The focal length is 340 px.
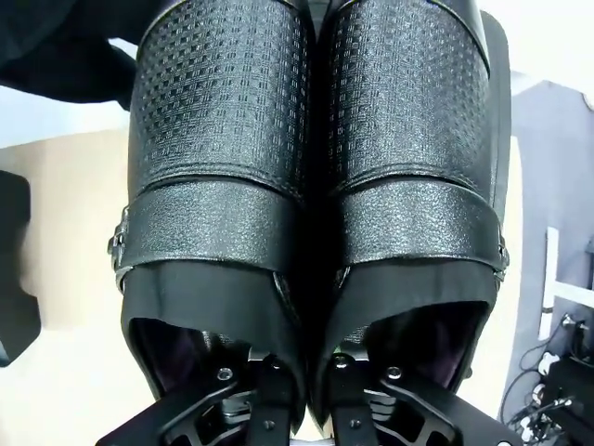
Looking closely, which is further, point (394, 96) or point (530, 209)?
point (530, 209)

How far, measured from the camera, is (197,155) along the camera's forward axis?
0.316 ft

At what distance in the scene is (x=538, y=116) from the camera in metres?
1.126

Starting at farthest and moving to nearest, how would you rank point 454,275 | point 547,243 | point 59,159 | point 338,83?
point 547,243
point 59,159
point 338,83
point 454,275

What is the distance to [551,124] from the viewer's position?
1129 millimetres

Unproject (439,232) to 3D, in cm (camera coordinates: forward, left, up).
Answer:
(8.7, -3.9, -0.1)

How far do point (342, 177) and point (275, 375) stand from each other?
0.065 meters

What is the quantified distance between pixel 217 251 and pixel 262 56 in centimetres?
6.4

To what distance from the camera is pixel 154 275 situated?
9.1 centimetres

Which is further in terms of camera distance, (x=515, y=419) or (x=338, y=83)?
(x=515, y=419)

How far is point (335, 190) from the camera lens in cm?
10.6

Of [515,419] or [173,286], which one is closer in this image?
[173,286]

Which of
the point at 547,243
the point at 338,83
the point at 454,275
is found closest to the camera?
the point at 454,275

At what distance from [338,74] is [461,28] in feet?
0.164

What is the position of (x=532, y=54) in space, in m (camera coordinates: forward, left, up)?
(0.290, -0.278, 0.208)

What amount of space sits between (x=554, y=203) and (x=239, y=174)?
5.007 feet

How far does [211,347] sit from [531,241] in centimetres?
141.7

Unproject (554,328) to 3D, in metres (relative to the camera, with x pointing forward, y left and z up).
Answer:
(1.151, -1.154, -0.444)

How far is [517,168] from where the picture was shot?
278mm

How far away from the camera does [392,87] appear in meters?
0.098

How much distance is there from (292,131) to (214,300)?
5.7cm

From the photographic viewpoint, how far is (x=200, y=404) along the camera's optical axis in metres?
0.087

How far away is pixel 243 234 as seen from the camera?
0.302 feet
